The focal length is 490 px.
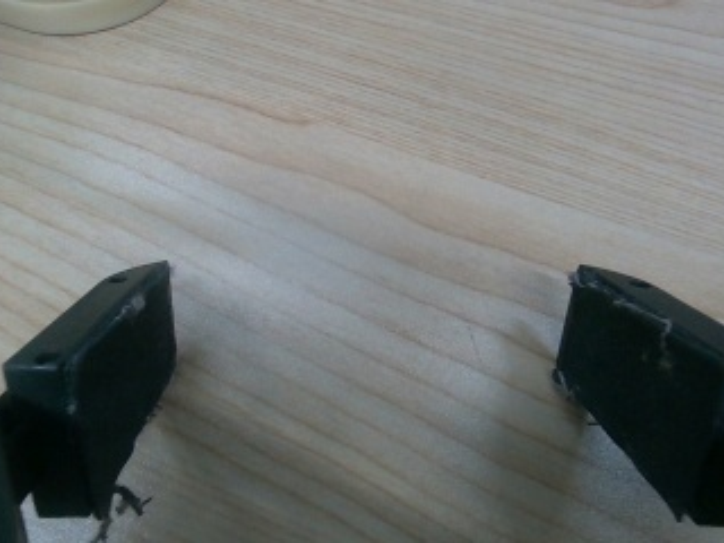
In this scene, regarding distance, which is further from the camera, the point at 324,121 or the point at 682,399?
the point at 324,121

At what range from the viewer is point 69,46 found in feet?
0.462

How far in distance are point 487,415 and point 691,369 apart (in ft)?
0.138

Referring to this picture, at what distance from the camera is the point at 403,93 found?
0.141 meters

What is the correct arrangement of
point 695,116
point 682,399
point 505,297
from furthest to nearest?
1. point 695,116
2. point 505,297
3. point 682,399

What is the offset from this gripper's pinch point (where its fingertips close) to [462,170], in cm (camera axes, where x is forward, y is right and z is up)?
(1.7, 2.7, 3.2)

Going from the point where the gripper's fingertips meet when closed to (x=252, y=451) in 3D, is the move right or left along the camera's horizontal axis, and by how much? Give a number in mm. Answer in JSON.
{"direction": "left", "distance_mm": 20}

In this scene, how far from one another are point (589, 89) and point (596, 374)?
9.8cm

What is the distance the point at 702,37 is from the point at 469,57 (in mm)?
75

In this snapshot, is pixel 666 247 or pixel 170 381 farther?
pixel 666 247

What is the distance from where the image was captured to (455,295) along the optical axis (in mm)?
113

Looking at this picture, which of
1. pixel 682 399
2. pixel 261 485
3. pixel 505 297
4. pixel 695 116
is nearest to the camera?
pixel 682 399

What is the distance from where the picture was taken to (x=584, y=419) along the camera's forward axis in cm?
10.3

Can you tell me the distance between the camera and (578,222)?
0.126m

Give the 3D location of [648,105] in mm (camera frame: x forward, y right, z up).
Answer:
(146, 81, 47)

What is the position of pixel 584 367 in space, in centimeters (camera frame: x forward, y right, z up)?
(8.6, 3.7, -1.6)

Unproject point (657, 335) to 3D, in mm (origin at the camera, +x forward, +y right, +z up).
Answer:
(72, 41, -9)

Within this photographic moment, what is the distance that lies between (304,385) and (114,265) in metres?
0.052

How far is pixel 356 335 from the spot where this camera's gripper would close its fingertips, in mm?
10

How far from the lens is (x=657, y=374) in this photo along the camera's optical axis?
72mm

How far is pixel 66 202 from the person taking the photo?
0.115 meters

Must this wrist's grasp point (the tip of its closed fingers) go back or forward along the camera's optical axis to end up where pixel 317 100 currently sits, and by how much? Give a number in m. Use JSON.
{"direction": "forward", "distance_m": 0.025}

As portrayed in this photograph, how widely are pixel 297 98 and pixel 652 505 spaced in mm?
124

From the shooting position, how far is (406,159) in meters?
0.130

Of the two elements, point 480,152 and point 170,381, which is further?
point 480,152

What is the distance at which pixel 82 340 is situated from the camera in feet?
0.197

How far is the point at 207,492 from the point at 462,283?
0.227 feet
